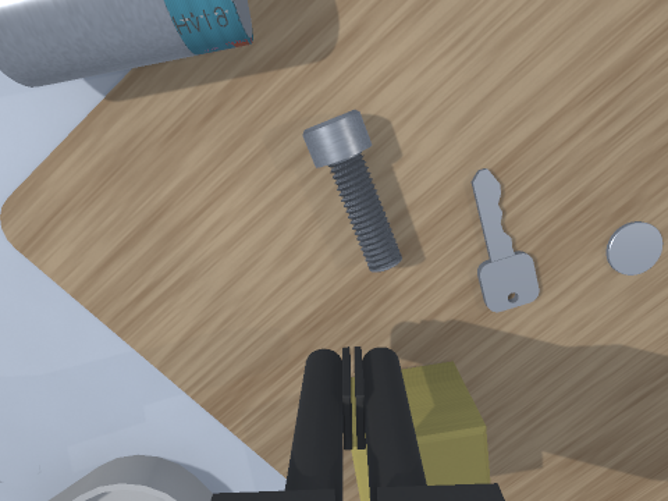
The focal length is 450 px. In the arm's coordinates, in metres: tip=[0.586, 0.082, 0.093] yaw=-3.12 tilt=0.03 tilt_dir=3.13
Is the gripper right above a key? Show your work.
Key: pixel (503, 259)
Going straight down, the gripper lands at: (348, 320)
Gap right in the image ≈ 0.054 m
Gap up in the image ≈ 0.023 m
Image right, in the arm's axes = (cos(yaw), sin(yaw)) = (cos(-3.12), sin(-3.12)) = (-1.000, -0.022)
Image up, in the arm's axes = (-sin(yaw), cos(yaw)) = (0.022, -1.000)
Move = gap right * image right + gap up * image up = 0.054 * (-1.000, -0.022) + 0.023 * (0.022, -1.000) = (-0.053, -0.024) m
Target = tip + move = (0.586, 0.082) + (-0.053, -0.024) = (0.533, 0.058) m
Length of the move = sqrt((-0.053)^2 + (-0.024)^2) = 0.058 m
Lined up (within 0.02 m)? 0.058 >= 0.02, so no
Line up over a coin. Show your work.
Coin: pixel (633, 248)
Going straight down, the gripper lands at: (348, 320)
Gap right in the image ≈ 0.102 m
Gap up in the image ≈ 0.024 m
Image right, in the arm's axes = (cos(yaw), sin(yaw)) = (cos(-3.12), sin(-3.12)) = (-1.000, -0.022)
Image up, in the arm's axes = (-sin(yaw), cos(yaw)) = (0.022, -1.000)
Move = gap right * image right + gap up * image up = 0.102 * (-1.000, -0.022) + 0.024 * (0.022, -1.000) = (-0.101, -0.026) m
Target = tip + move = (0.586, 0.082) + (-0.101, -0.026) = (0.485, 0.056) m
Length of the move = sqrt((-0.101)^2 + (-0.026)^2) = 0.104 m
Lined up before the move (within 0.02 m)? 0.104 >= 0.02, so no
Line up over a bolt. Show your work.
Bolt: pixel (355, 184)
Going straight down, the gripper lands at: (348, 320)
Gap right in the image ≈ 0.003 m
Gap up in the image ≈ 0.051 m
Image right, in the arm's axes = (cos(yaw), sin(yaw)) = (cos(-3.12), sin(-3.12)) = (-1.000, -0.022)
Image up, in the arm's axes = (-sin(yaw), cos(yaw)) = (0.022, -1.000)
Move = gap right * image right + gap up * image up = 0.003 * (-1.000, -0.022) + 0.051 * (0.022, -1.000) = (-0.002, -0.051) m
Target = tip + move = (0.586, 0.082) + (-0.002, -0.051) = (0.584, 0.031) m
Length of the move = sqrt((-0.002)^2 + (-0.051)^2) = 0.051 m
Lined up before the move (within 0.02 m)? 0.051 >= 0.02, so no
